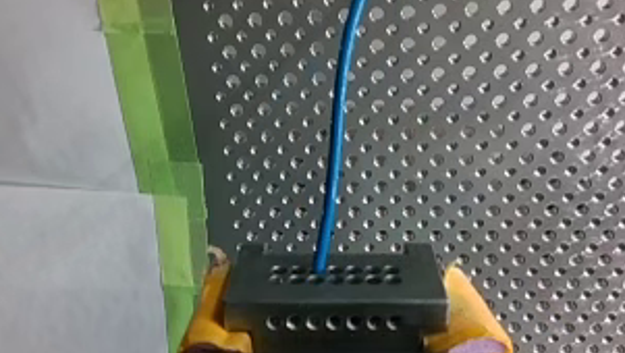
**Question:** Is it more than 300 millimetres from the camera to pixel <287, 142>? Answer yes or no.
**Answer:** Yes.

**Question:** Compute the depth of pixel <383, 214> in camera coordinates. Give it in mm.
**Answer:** Depth: 464 millimetres.

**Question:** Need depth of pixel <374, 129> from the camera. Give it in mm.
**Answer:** Looks like 437 millimetres.

